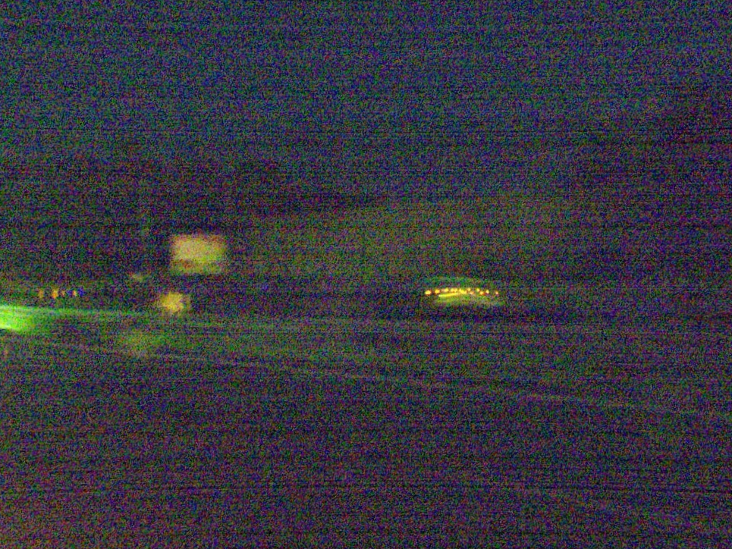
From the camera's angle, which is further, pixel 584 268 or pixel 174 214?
pixel 174 214

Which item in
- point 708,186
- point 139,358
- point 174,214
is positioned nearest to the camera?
point 139,358

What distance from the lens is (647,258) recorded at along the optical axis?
36034mm

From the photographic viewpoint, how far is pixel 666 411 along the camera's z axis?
866 cm

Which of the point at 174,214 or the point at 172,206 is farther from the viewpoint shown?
the point at 172,206

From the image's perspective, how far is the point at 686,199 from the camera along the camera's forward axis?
34378 millimetres

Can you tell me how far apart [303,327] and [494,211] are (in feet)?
93.6

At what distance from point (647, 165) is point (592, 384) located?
2829 centimetres

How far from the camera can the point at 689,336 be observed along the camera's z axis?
10243 mm

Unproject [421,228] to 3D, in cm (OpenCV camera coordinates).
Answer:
(337, -270, 4578)

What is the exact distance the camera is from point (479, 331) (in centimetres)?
1253

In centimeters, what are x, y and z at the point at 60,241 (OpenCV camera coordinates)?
(-3167, -336, 7953)

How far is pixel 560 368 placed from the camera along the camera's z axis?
36.3 ft

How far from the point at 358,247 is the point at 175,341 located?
32.2m

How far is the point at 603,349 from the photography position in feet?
36.3

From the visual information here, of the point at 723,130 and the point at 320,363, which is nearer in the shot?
the point at 320,363

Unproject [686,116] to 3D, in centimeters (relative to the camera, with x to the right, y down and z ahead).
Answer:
(1597, -768, 3725)

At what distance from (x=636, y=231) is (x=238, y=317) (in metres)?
25.3

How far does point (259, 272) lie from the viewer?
2245 inches

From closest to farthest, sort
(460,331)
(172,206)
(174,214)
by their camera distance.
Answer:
(460,331)
(174,214)
(172,206)

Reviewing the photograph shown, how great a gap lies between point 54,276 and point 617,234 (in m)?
60.6

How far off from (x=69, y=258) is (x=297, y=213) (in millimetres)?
28484

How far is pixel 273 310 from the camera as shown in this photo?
1675 centimetres
